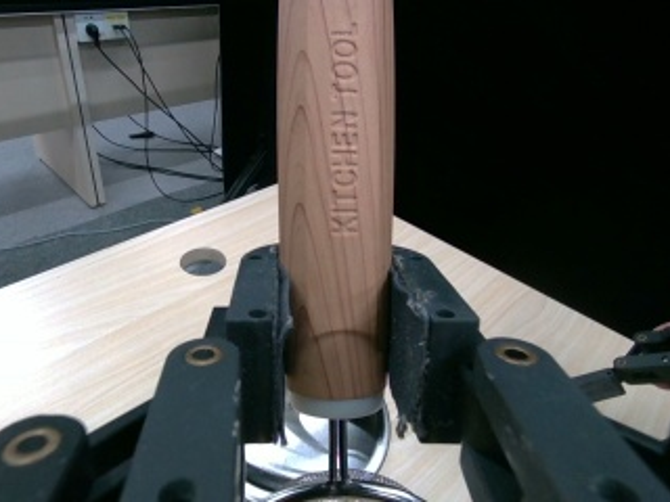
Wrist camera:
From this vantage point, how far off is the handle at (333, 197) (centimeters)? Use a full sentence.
Seen from the camera, the handle at (333, 197) lies at a depth of 9.0 cm.
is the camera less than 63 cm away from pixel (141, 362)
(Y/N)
Y
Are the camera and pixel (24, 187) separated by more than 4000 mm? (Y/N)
N
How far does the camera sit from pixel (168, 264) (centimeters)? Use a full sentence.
Seen from the camera, pixel (168, 264) lies at a depth of 47.1 cm.
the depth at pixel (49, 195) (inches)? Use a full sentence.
Relative to the camera, pixel (49, 195) sits at a depth of 66.2 in.
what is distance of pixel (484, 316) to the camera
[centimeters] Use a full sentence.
The estimated depth of pixel (484, 316) from the camera is 48.0 cm.
